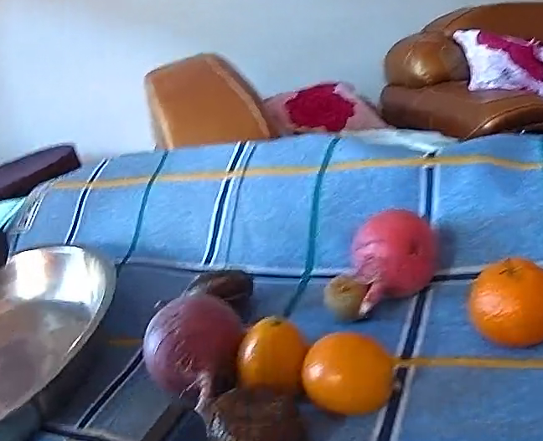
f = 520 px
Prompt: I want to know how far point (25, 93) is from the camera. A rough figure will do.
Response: 2.29 metres

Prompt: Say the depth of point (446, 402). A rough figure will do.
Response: 0.21 metres

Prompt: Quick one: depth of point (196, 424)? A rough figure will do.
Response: 0.10 metres

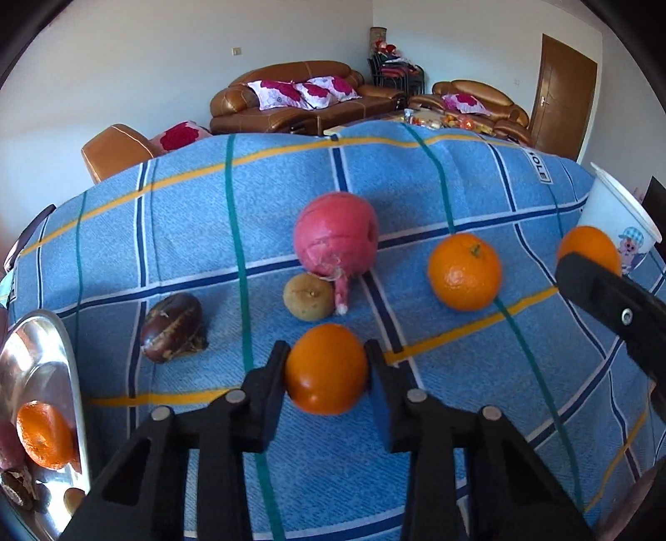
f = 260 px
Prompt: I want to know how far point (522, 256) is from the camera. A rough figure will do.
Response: 0.17 metres

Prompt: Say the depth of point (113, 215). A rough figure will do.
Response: 0.15 metres

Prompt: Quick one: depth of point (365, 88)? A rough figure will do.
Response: 2.45 metres

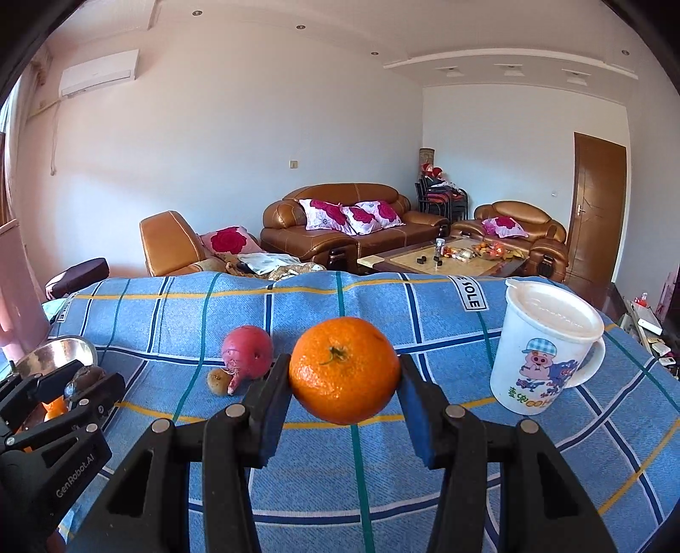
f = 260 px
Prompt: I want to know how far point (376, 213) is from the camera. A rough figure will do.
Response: 2.73 metres

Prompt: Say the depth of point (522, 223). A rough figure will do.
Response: 2.71 metres

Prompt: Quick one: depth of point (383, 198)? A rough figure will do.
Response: 3.17 metres

